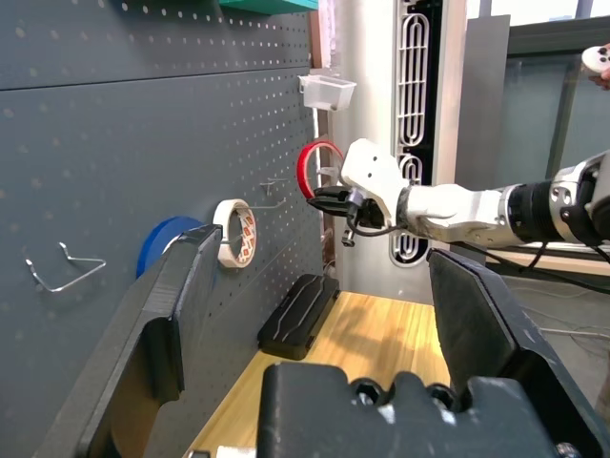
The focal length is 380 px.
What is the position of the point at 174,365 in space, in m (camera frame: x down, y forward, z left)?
(0.033, 0.092, 0.031)

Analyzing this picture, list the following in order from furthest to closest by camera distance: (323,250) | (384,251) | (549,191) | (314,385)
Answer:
(384,251), (323,250), (549,191), (314,385)

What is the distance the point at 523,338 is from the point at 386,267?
1.03 m

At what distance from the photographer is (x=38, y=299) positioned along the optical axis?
274mm

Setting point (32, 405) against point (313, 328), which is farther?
point (313, 328)

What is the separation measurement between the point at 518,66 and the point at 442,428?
81.31 inches

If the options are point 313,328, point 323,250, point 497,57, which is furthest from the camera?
point 497,57

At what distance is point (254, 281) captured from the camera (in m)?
0.54

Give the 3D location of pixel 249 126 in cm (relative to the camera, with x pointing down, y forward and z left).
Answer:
(-14.7, 52.7, 7.6)

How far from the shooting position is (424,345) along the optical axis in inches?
22.17

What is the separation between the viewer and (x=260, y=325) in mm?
566

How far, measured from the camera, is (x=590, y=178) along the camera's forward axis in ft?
1.13

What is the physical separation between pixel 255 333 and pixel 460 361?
1.583 ft

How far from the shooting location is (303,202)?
0.70m

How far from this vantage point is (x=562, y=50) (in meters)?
1.66

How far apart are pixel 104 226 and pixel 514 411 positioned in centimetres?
33.3

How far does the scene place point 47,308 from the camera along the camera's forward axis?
28.0 cm

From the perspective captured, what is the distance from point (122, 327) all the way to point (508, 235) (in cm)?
42.3

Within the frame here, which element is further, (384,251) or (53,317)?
(384,251)

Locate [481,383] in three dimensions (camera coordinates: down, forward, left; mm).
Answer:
(28, 69, -33)

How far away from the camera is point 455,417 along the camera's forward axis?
0.06 meters

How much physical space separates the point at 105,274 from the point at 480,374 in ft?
1.04

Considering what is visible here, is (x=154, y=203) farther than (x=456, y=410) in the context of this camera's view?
Yes
